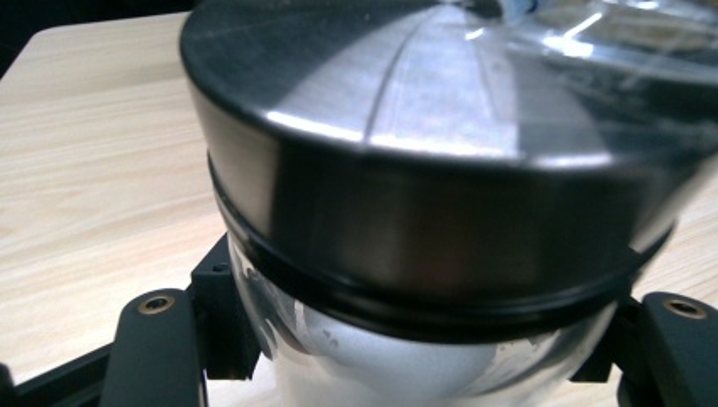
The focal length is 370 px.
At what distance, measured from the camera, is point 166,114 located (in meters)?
0.27

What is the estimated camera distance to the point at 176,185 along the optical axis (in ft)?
0.68

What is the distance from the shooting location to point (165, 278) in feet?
0.52

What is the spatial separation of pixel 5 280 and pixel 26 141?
120mm

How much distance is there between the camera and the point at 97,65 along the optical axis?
1.054 feet

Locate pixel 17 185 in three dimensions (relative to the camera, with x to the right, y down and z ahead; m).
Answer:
(-0.185, -0.010, 0.198)

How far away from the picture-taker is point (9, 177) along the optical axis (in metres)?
0.20

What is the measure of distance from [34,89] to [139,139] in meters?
0.12

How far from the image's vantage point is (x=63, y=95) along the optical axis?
10.87 inches

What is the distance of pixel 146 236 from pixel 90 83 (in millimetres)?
199

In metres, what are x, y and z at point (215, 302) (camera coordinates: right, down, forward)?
(-0.030, 0.020, 0.076)

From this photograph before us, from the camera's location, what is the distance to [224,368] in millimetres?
79

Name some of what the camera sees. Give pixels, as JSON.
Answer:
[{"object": "metal lid", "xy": [441, 151]}]

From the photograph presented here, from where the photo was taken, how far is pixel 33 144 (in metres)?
0.23

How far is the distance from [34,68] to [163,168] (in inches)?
8.14
